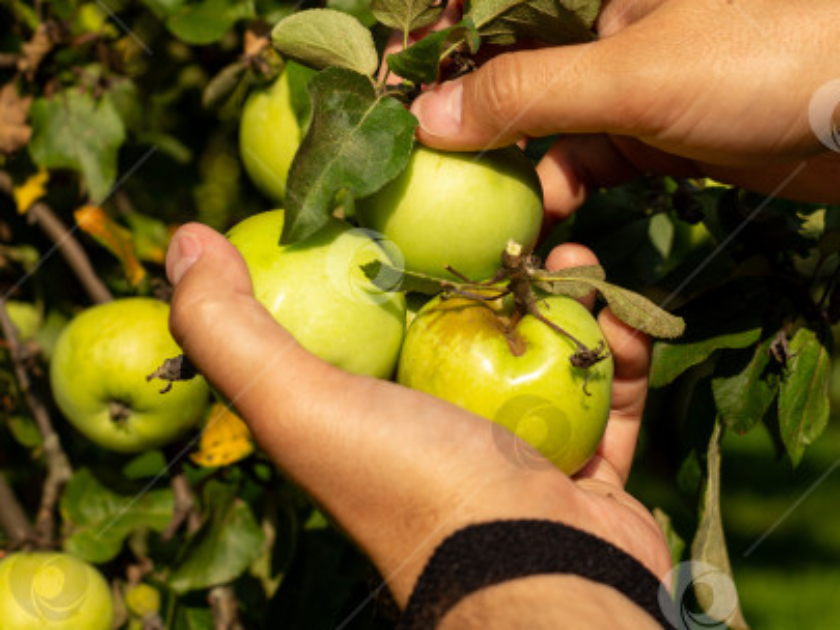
Operator: Looking at this photo, what's the depth of the black elastic wristband?
A. 34.9 centimeters
B. 52.8 centimeters
Robot: B.
Operator: How far does the spot at pixel x=561, y=396 lie from the point of view of this shot?
A. 97.0 centimeters
B. 57.1 centimeters
Robot: B.
Operator: Estimate the true distance between the spot at pixel x=789, y=73 and the black elastic wristband located at x=509, y=564.
A. 33.0 centimeters
B. 18.1 centimeters
Robot: B.
Operator: Is distance camera to the spot at pixel x=200, y=560 smaller than 100 centimeters?
A. Yes
B. No
Robot: A.
Operator: how far away is the small unripe apple located at x=515, y=371 from the camera in this shot
A. 56.9 centimeters
B. 39.6 centimeters
Robot: A.
Operator: distance camera the spot at pixel x=749, y=108
A. 60.7 centimeters
B. 109.7 centimeters
Robot: A.
